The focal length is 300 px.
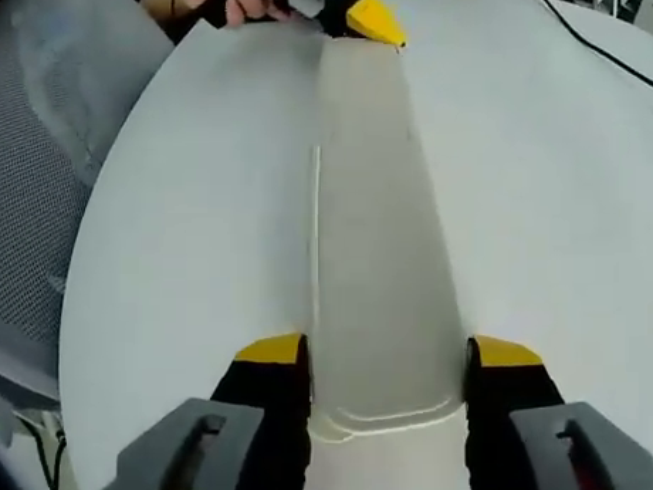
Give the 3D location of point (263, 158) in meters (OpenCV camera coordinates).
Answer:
(-0.043, -0.056, 0.190)

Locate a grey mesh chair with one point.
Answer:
(12, 158)

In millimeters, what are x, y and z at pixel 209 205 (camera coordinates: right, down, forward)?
(-75, -23, 181)

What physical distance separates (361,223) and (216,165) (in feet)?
0.423

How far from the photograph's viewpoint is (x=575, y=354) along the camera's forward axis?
0.105 metres

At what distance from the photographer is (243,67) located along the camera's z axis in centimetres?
25.2

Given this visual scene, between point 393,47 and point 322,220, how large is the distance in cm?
14.3

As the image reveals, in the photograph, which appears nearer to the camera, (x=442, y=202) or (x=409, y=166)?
(x=409, y=166)

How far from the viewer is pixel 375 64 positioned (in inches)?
6.30

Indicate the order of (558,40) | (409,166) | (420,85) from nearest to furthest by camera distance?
1. (409,166)
2. (420,85)
3. (558,40)

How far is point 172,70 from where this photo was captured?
0.286 metres

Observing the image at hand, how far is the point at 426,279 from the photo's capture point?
0.343 ft

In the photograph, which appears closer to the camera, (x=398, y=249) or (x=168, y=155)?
(x=398, y=249)

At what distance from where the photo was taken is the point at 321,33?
0.263m

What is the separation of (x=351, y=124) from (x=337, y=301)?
86 millimetres

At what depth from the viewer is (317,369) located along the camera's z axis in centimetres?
9.5

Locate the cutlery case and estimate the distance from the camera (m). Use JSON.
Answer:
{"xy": [381, 229], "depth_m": 0.114}

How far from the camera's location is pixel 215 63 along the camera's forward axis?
0.269 m

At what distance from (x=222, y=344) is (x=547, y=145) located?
0.238 metres
